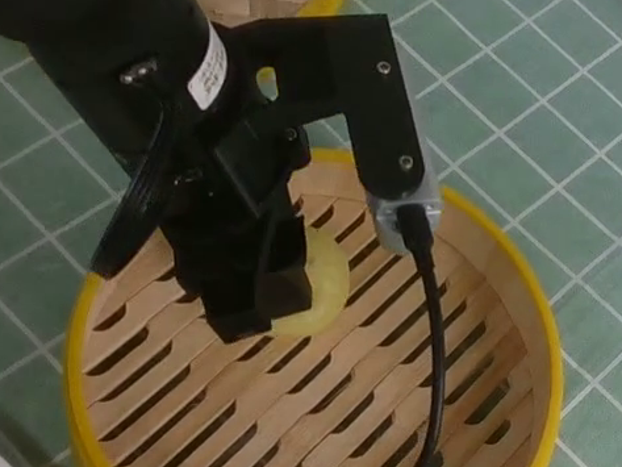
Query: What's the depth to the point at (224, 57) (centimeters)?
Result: Approx. 43.4 cm
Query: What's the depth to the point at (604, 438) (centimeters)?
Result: Approx. 60.4 cm
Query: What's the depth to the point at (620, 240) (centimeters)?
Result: Approx. 67.3 cm
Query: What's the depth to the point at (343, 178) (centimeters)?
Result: Approx. 61.6 cm
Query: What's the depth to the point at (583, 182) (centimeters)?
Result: Approx. 69.3 cm
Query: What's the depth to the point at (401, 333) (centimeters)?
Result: Approx. 59.7 cm
